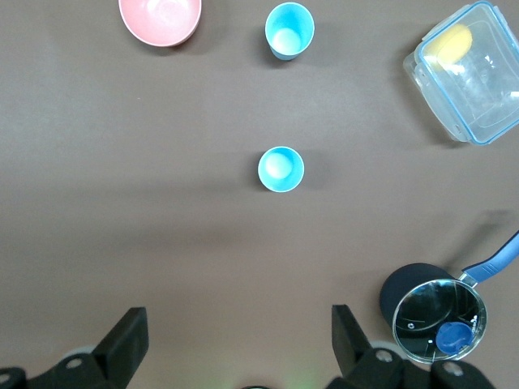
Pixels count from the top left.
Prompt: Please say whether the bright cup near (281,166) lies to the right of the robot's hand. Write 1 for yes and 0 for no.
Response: 1

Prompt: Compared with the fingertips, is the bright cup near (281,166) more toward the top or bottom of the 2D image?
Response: top

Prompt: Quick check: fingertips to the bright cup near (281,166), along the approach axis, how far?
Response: 438 mm

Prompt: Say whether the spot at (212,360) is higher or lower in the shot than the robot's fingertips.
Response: lower

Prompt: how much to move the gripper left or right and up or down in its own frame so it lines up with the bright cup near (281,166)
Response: 53 mm to the right, 64 mm up

